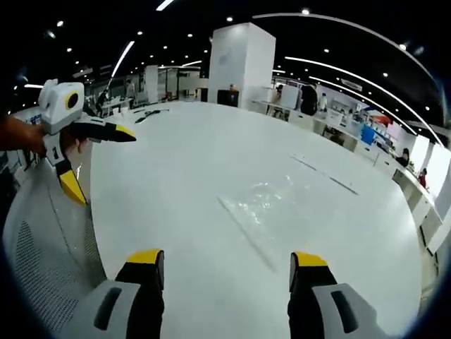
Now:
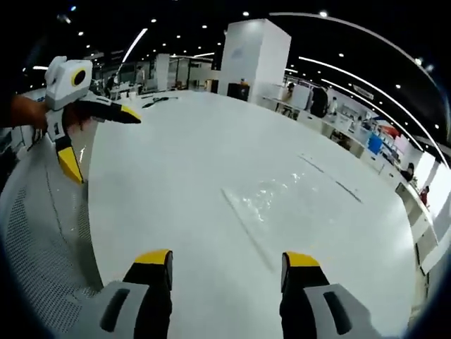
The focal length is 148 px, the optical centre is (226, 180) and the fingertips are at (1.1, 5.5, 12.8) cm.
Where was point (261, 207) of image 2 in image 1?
[258, 210]
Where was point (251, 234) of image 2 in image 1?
[249, 236]
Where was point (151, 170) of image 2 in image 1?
[149, 185]
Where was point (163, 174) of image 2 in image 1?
[160, 188]
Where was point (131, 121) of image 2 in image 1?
[126, 139]
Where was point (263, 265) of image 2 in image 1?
[263, 266]
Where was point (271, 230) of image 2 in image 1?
[269, 231]
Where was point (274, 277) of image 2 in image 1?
[277, 277]
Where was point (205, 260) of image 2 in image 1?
[205, 264]
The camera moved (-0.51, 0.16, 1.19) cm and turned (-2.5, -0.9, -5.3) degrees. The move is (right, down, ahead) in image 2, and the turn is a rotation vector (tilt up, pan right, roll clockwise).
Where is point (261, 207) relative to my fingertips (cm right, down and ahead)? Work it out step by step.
Match in image 1: (258, 210)
Lens distortion: small
Corrected for the turn = (258, 210) rotated by (2.5, 0.9, 5.3) degrees = (258, 206)
Parallax in x = 258 - 261 = -3 px, too small to triangulate
Depth ≈ 25.4 cm
Right of the camera ≈ 6.2 cm
Down from the camera ≈ 4.7 cm
From the fingertips = (right, down, depth) - fingertips = (6.2, 4.7, 25.4) - (1.1, 5.5, 12.8) = (5.1, -0.8, 12.6) cm
Between the fingers? no
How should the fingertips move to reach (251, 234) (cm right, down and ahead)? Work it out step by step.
Match in image 1: (249, 236)
Lens distortion: small
Corrected for the turn = (249, 236) rotated by (2.5, 0.9, 5.3) degrees = (246, 231)
Parallax in x = 246 - 251 = -5 px, too small to triangulate
Depth ≈ 20.8 cm
Right of the camera ≈ 3.6 cm
Down from the camera ≈ 7.9 cm
From the fingertips = (right, down, depth) - fingertips = (3.6, 7.9, 20.8) - (1.1, 5.5, 12.8) = (2.5, 2.4, 8.0) cm
Between the fingers? no
